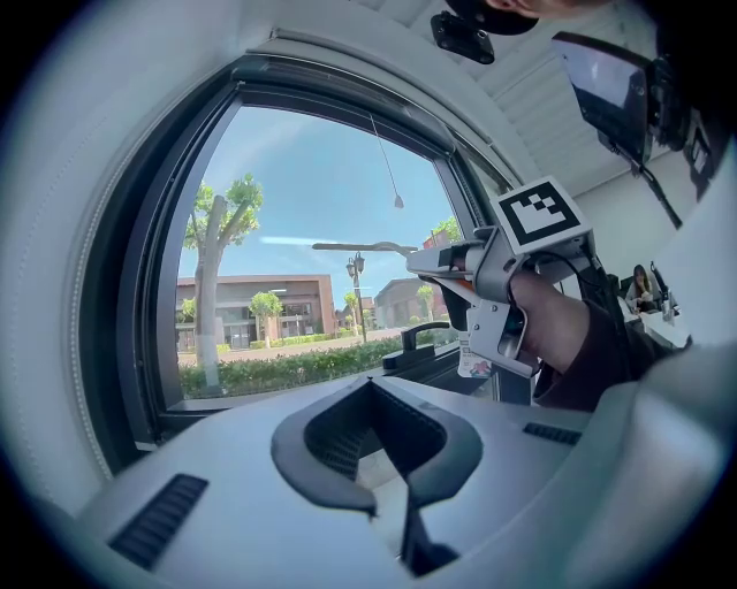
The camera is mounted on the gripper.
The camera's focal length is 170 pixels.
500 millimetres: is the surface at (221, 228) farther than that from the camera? no
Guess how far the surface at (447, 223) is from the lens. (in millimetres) 585 millimetres or so.
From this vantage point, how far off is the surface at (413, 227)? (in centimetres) 50.4 centimetres, roughly.
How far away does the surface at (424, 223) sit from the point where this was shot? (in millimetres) Its depth is about 529 millimetres.
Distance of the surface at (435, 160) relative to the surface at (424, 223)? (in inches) I'd say 15.7 inches.
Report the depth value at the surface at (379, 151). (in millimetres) Somewhere near 522 millimetres.
